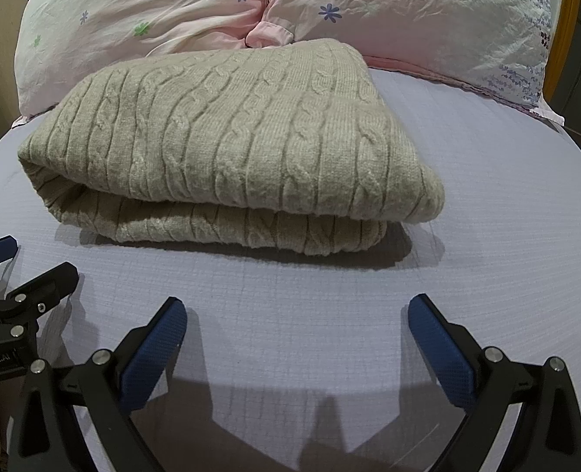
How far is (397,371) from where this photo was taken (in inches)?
3.71

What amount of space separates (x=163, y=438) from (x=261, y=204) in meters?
0.109

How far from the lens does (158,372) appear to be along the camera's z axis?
7.9 cm

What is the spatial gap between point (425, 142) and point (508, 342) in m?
0.153

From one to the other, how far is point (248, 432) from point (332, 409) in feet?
0.112

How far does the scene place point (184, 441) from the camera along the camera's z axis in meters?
0.079

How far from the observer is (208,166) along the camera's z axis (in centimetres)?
10.0

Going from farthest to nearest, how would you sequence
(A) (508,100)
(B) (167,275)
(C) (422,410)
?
1. (A) (508,100)
2. (B) (167,275)
3. (C) (422,410)

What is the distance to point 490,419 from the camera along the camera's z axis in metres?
0.037

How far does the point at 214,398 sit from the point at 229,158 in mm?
95

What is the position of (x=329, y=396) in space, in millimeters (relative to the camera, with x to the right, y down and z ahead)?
(15, 63, 91)

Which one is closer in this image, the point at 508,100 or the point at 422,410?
the point at 422,410

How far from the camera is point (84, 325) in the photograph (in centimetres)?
10.5

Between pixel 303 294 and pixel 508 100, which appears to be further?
pixel 508 100

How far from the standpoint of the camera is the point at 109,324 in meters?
0.106

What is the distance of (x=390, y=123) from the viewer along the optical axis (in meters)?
0.105

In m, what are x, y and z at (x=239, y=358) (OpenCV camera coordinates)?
(-0.021, 0.050, 0.100)

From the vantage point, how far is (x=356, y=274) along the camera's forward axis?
0.121 m

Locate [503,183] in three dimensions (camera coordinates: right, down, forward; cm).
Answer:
(16.5, -4.0, 15.7)

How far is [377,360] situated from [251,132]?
0.106 m

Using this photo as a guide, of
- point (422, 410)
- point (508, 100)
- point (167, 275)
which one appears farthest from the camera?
point (508, 100)

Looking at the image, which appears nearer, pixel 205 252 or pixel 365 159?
pixel 365 159

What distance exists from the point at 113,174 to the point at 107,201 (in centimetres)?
2.6
